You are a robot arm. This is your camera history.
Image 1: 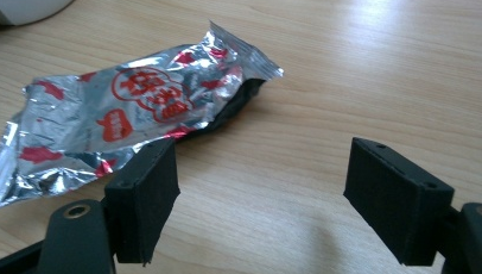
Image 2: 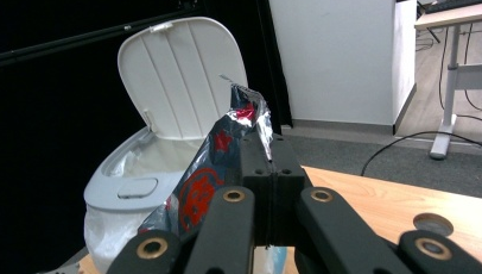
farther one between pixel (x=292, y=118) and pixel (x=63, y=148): pixel (x=292, y=118)
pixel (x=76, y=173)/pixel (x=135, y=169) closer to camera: pixel (x=135, y=169)
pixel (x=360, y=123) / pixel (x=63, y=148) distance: 1742 mm
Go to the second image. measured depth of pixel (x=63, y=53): 1048 mm
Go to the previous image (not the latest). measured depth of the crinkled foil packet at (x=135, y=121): 147 mm
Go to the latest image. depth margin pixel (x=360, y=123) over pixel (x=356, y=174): 340 mm
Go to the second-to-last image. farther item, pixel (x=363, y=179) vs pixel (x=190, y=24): pixel (x=190, y=24)
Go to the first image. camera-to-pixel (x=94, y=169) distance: 124 mm
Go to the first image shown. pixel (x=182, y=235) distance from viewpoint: 124 mm
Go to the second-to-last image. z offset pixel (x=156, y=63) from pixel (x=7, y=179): 64 mm
